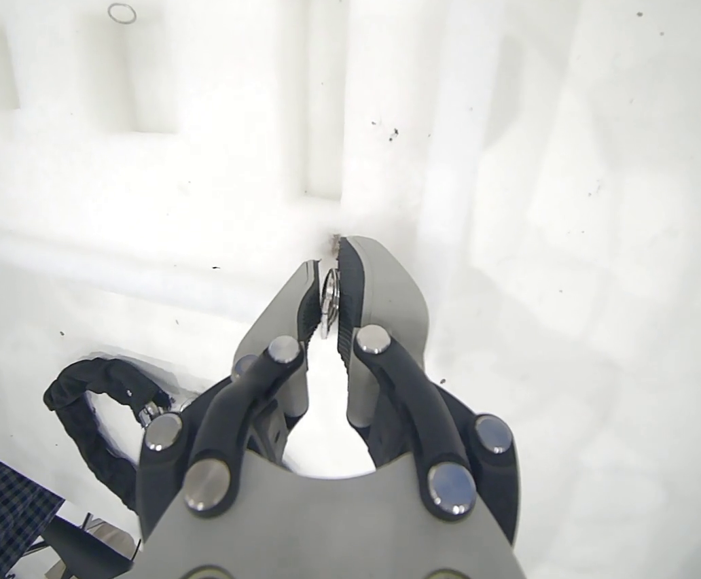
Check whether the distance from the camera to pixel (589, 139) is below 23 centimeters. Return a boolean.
true
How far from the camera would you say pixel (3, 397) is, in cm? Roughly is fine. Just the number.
35
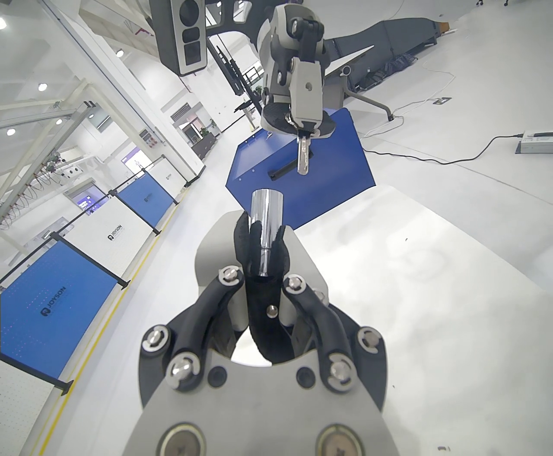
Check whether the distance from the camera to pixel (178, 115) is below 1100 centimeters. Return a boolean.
true
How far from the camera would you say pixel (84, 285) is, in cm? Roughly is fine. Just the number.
267
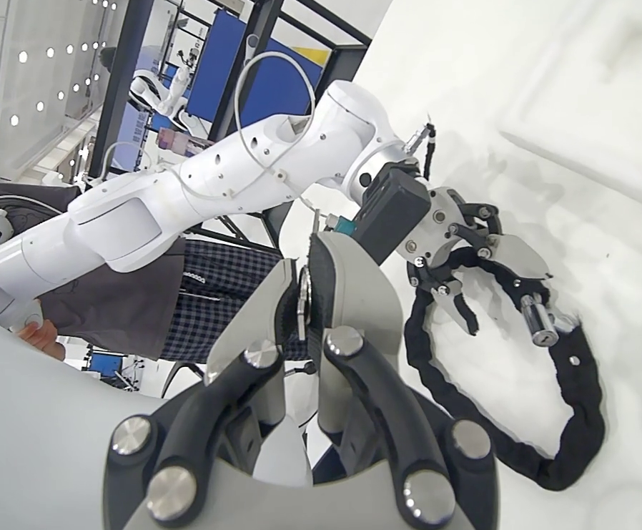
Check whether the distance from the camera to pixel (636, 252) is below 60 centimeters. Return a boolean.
true
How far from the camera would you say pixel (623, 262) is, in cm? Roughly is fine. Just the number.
27
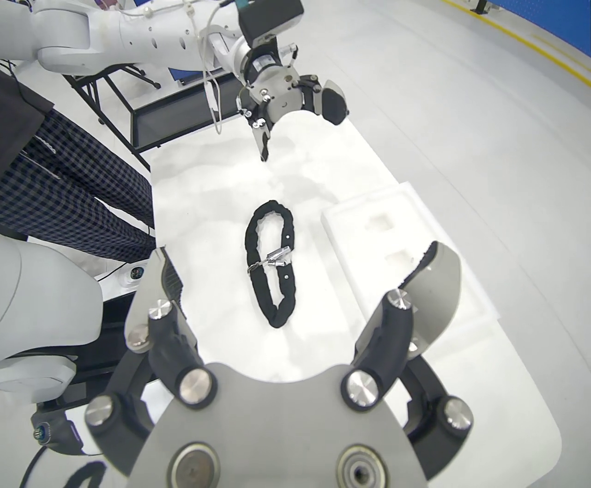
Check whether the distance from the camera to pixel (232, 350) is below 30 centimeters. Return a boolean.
false
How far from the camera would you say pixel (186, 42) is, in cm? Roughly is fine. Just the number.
35
